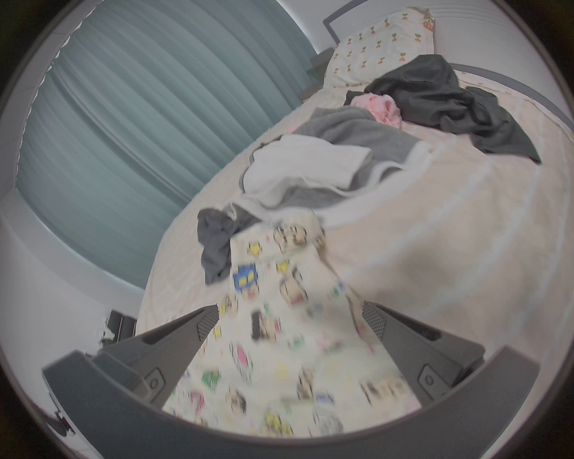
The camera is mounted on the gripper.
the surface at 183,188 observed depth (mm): 1157
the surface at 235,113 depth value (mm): 971
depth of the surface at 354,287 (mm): 152
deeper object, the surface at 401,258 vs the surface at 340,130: surface at 340,130
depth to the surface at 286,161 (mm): 240
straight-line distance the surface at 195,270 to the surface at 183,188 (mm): 1093
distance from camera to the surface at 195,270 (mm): 395
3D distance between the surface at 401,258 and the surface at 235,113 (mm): 1334
